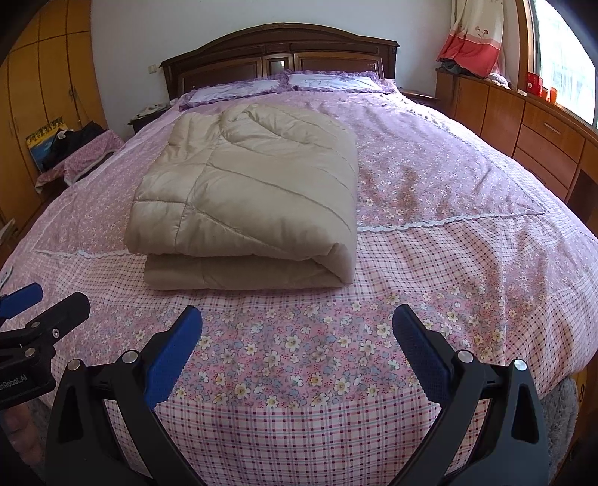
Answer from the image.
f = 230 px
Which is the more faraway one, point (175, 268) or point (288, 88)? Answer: point (288, 88)
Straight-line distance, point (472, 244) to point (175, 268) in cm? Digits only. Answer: 32.8
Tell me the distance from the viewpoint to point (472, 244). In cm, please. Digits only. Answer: 22.2
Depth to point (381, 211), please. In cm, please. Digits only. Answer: 28.6
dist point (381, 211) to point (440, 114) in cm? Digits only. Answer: 104.9
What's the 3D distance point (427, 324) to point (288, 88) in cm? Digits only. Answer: 157.3
